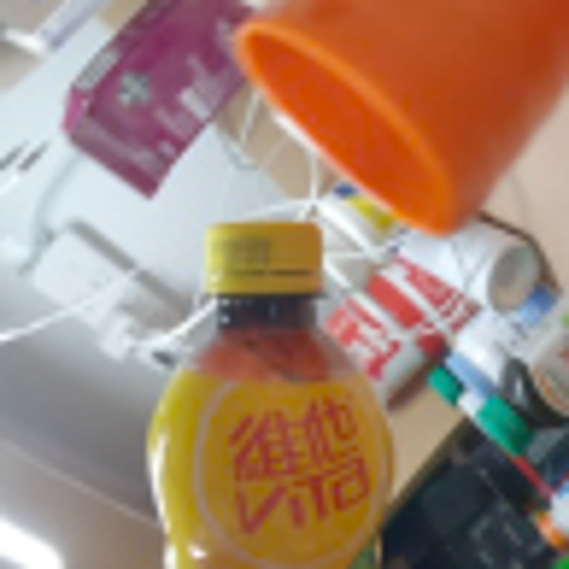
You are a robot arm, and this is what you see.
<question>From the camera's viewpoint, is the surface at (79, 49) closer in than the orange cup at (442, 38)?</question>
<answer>no</answer>
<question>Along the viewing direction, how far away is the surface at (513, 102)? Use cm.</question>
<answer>The surface at (513, 102) sits about 9.7cm away.</answer>
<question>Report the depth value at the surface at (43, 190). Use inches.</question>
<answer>20.1in or so.</answer>
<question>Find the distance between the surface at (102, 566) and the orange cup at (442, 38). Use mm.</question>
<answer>Roughly 509mm.</answer>
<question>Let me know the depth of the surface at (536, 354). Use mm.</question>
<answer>266mm, roughly.</answer>
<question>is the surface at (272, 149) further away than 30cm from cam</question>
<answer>yes</answer>
